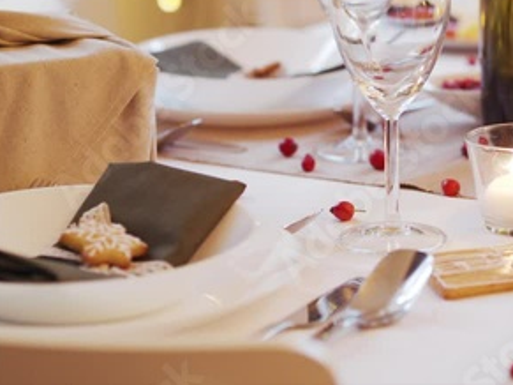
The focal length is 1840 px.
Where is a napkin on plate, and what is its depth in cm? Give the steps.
Position in the image: (164, 205)
Endpoints: (89, 193), (223, 216)
Span in pixels = sqrt((223 - 89)**2 + (216 - 193)**2) = 136 px
Physical span ~ 8.1 cm
Distance = focal length * physical span / span in pixels = 1840 * 8.1 / 136 = 109.6 cm
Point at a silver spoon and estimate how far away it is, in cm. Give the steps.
Position in the image: (383, 294)
Endpoints: (319, 339), (431, 255)
Span in pixels = sqrt((431 - 319)**2 + (339 - 255)**2) = 140 px
Physical span ~ 7.9 cm
Distance = focal length * physical span / span in pixels = 1840 * 7.9 / 140 = 103.8 cm
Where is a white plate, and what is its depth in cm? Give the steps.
Position in the image: (251, 90)
Endpoints: (157, 85), (346, 73)
Span in pixels = sqrt((346 - 157)**2 + (85 - 73)**2) = 189 px
Physical span ~ 15.5 cm
Distance = focal length * physical span / span in pixels = 1840 * 15.5 / 189 = 150.9 cm
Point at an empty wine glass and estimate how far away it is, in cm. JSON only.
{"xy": [390, 60], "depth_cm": 115.5}
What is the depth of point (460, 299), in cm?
106.9
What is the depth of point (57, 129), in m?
1.213
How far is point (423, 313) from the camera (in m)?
1.047
